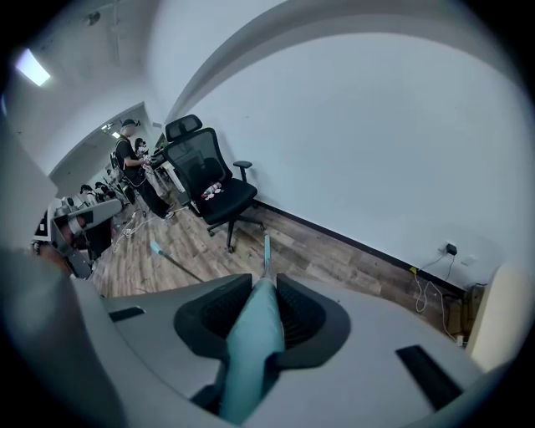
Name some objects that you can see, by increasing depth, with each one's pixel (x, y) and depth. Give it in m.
1. black office chair: [194, 153]; 1.034 m
2. red and white item: [208, 194]; 1.168 m

